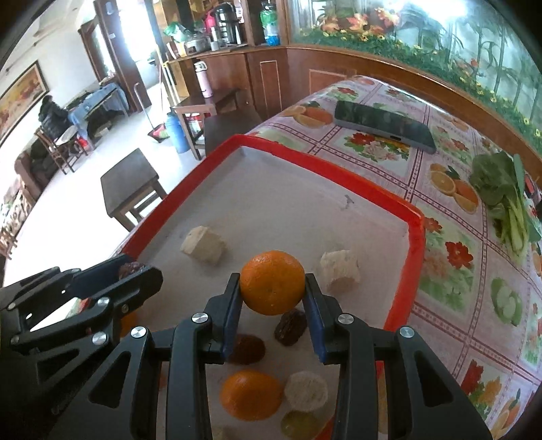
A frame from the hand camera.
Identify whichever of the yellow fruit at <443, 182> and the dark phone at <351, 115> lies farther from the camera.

The dark phone

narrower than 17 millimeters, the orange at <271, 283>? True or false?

False

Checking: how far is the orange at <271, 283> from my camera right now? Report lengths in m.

0.098 meters

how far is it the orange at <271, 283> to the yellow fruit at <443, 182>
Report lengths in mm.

252 millimeters

